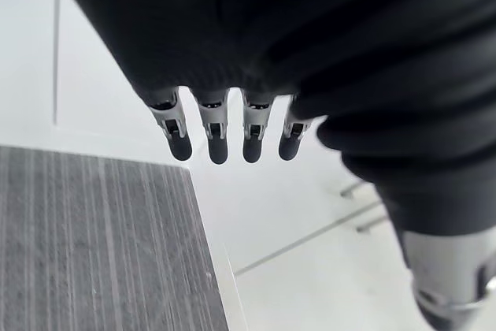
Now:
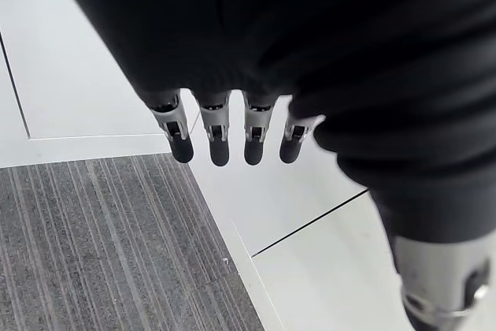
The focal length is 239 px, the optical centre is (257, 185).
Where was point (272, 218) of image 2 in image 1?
[261, 236]
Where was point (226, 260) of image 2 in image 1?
[209, 275]
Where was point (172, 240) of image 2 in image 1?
[162, 245]
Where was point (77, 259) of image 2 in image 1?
[68, 244]
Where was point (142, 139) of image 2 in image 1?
[155, 148]
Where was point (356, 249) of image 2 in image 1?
[334, 269]
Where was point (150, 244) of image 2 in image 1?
[140, 245]
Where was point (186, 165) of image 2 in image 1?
[189, 177]
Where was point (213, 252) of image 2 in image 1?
[198, 265]
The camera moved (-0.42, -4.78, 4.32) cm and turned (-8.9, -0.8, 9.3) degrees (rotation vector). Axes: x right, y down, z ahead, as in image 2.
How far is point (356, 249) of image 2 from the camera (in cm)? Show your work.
Same point in image 1: (334, 269)
Lens distortion: small
Without the rotation = (334, 269) rotated by (8.9, 0.8, -9.3) degrees = (344, 216)
Parallax in y = 216 - 249 = -33 px
Pixels from centre = 216 - 185 = 31 px
Depth = (focal length * move down - pixels from centre * move ahead) / parallax = (239 * (-4.78) - 31 * 4.32) / (-33) = (-1142.42 - 133.92) / (-33) = -1276.34 / (-33) = 38.7 cm
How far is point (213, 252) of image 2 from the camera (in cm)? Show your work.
Same point in image 1: (198, 265)
Lens distortion: small
Without the rotation = (198, 265) rotated by (8.9, 0.8, -9.3) degrees = (214, 233)
Parallax in y = 233 - 252 = -19 px
Pixels from centre = 233 - 185 = 48 px
Depth = (focal length * move down - pixels from centre * move ahead) / parallax = (239 * (-4.78) - 48 * 4.32) / (-19) = (-1142.42 - 207.36) / (-19) = -1349.78 / (-19) = 71.0 cm
